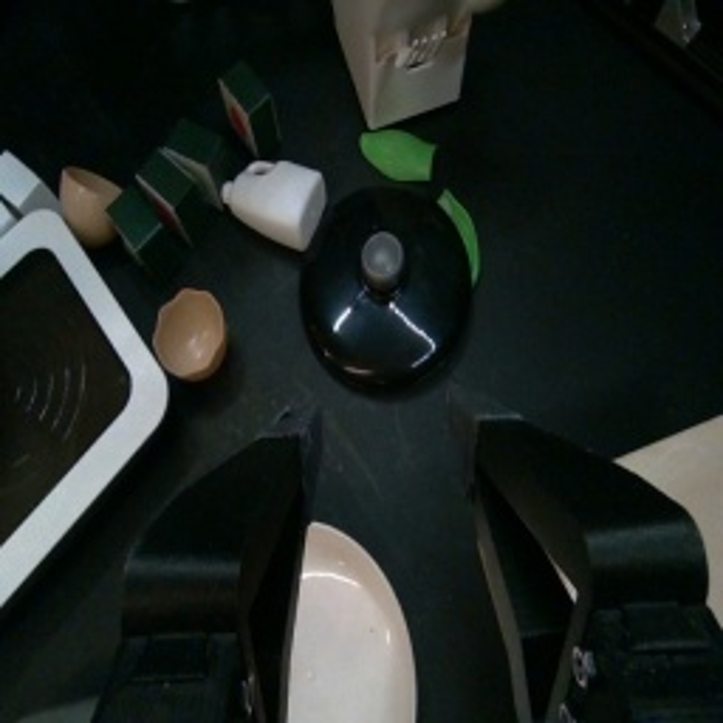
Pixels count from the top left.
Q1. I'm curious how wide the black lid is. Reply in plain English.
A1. In reality, the black lid is 10.1 centimetres wide.

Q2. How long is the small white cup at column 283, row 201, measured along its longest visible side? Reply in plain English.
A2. Taking its longest dimension, the small white cup at column 283, row 201 measures about 5.7 centimetres.

